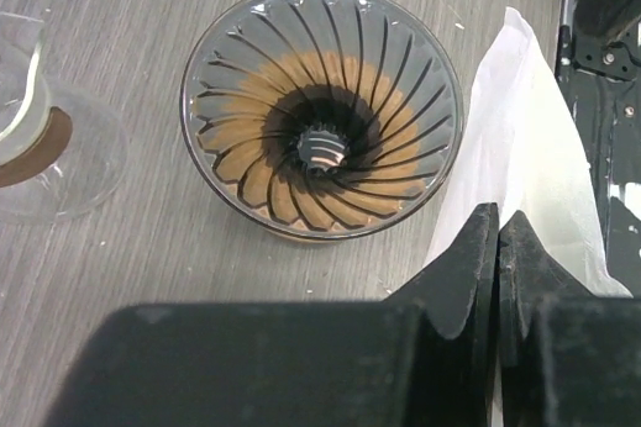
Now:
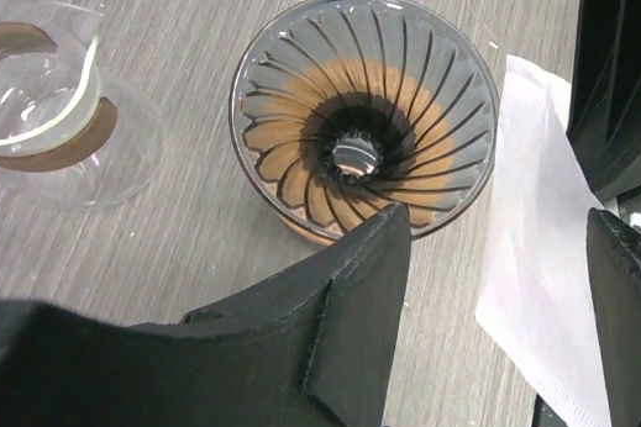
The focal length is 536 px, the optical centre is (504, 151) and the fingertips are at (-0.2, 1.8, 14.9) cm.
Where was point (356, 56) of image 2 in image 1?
[311, 48]
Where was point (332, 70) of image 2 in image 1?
[288, 65]
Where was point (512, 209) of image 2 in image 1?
[478, 189]
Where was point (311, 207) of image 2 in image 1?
[275, 205]
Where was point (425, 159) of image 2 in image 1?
[391, 148]
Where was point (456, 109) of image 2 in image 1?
[418, 95]
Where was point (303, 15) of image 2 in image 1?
[251, 10]
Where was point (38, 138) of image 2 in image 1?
out of view
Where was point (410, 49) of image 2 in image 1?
[366, 38]
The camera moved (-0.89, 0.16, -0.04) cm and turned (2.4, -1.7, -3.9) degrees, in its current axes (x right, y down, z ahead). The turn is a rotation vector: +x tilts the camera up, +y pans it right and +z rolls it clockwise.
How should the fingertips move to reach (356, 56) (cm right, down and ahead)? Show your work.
Same point in image 1: (311, 48)
Lens distortion: small
With the camera's turn undone = (311, 48) rotated by (-2.4, 1.7, 3.9) degrees = (337, 60)
Shift in x = 337 − 356 = -19 px
Pixels from centre = 337 − 504 = -167 px
Depth = (focal length × move right − pixels from centre × move ahead) / shift = (536 × (-0.89) − (-167) × (-0.04)) / (-19) = (-477.04 − 6.68) / (-19) = -483.72 / (-19) = 25.5 cm
Right of the camera = (x − centre x) × depth / focal length = (356 − 504) × 25.5 / 536 = -7.0 cm
Down from the camera = (y − centre y) × depth / focal length = (56 − 151) × 25.5 / 536 = -4.5 cm
Offset = (right, down, depth) − fingertips = (-7.0, -4.5, 25.5) − (-0.2, 1.8, 14.9) = (-6.8, -6.3, 10.6) cm
Would the fingertips close on that exact spot? no
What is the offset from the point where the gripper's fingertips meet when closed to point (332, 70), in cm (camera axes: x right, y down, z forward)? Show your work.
Same point in image 1: (288, 65)
Lens distortion: small
With the camera's turn undone = (288, 65) rotated by (-2.4, 1.7, 3.9) degrees = (313, 75)
Shift in x = 313 − 332 = -19 px
Pixels from centre = 313 − 504 = -191 px
Depth = (focal length × move right − pixels from centre × move ahead) / shift = (536 × (-0.89) − (-191) × (-0.04)) / (-19) = (-477.04 − 7.64) / (-19) = -484.68 / (-19) = 25.5 cm
Right of the camera = (x − centre x) × depth / focal length = (332 − 504) × 25.5 / 536 = -8.2 cm
Down from the camera = (y − centre y) × depth / focal length = (70 − 151) × 25.5 / 536 = -3.9 cm
Offset = (right, down, depth) − fingertips = (-8.2, -3.9, 25.5) − (-0.2, 1.8, 14.9) = (-8.0, -5.7, 10.6) cm
Would the fingertips close on that exact spot? no
